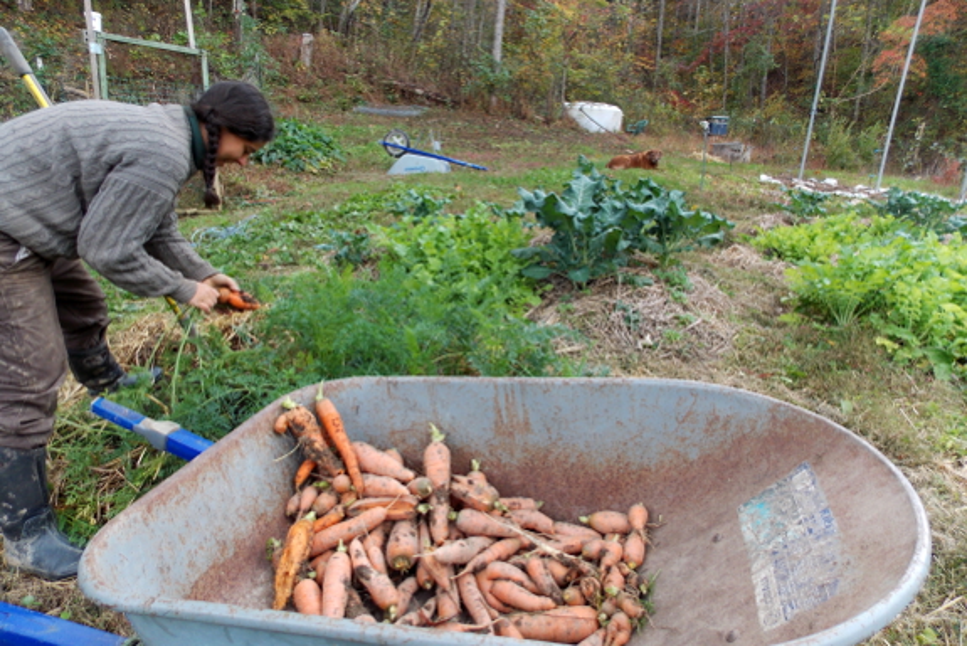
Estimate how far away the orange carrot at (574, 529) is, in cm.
221.1
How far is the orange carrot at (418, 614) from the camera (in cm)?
181.0
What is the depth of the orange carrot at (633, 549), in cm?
211.1
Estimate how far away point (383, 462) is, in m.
2.22
